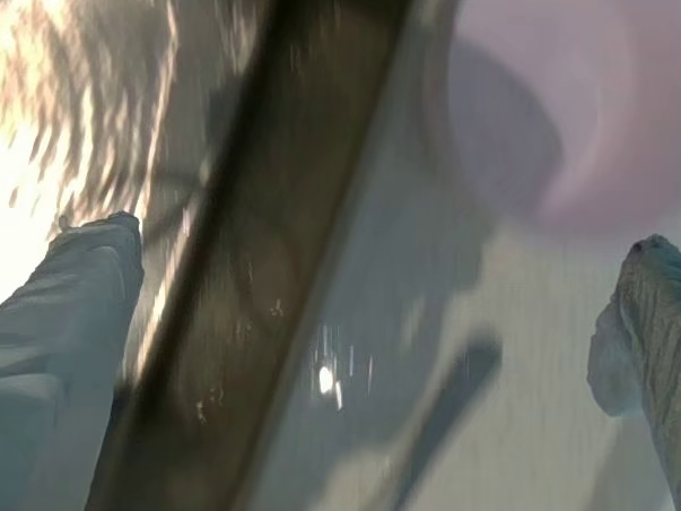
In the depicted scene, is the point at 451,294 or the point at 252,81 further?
the point at 252,81

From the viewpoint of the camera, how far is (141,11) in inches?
18.16

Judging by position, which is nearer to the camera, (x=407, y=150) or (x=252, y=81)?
(x=407, y=150)

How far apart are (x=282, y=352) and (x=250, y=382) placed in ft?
0.118

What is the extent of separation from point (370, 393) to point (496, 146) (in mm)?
111

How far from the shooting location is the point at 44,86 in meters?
0.449

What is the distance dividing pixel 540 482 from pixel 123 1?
14.50 inches

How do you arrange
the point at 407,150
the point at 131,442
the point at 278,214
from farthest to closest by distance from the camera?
1. the point at 131,442
2. the point at 278,214
3. the point at 407,150

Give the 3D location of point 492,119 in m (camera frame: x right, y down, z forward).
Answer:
(0.059, -0.053, 0.292)

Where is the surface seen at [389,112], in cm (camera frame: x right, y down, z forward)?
(1.8, -5.5, 28.6)

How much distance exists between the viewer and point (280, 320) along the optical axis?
0.314 m

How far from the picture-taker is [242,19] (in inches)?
18.92

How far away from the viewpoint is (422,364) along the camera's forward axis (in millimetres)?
305

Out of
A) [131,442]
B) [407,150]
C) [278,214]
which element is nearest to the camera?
[407,150]

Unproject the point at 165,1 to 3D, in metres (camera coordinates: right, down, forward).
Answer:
(-0.112, -0.160, 0.465)

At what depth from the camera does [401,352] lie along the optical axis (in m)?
0.301

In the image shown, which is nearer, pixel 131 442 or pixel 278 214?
pixel 278 214

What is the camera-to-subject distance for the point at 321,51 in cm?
38.5

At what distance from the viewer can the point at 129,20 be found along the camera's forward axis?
0.459 metres

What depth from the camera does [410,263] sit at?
0.297 metres

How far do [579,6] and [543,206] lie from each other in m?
0.080

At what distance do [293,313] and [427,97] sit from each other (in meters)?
0.102

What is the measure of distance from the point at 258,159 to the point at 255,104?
4.9 centimetres
